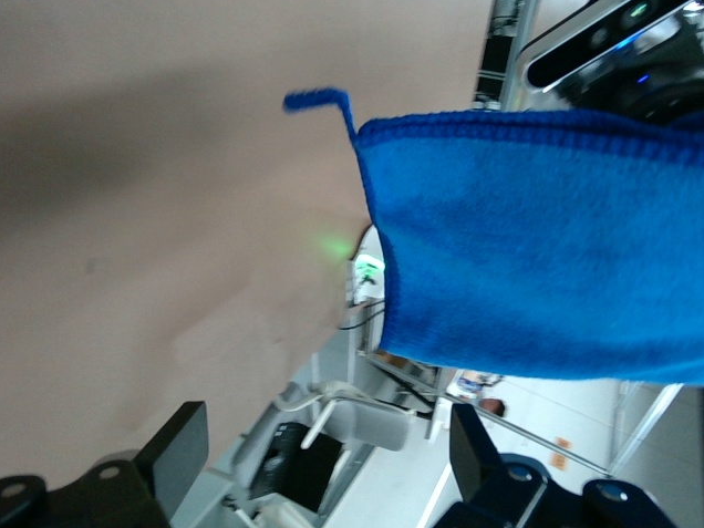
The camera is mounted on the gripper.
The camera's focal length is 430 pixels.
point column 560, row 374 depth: 20.1 centimeters
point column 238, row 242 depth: 68.4 centimeters
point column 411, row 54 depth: 97.6 centimeters
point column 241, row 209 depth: 66.4 centimeters
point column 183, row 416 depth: 13.9 centimeters
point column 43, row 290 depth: 44.6 centimeters
